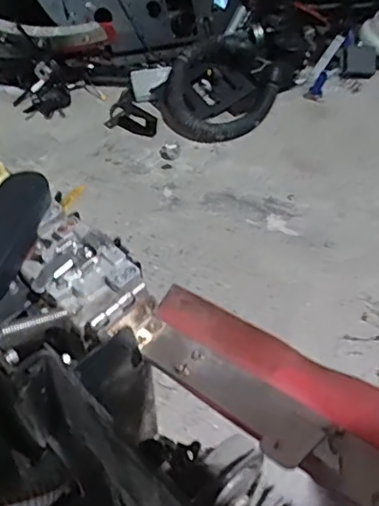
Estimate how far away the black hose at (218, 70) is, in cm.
120.0
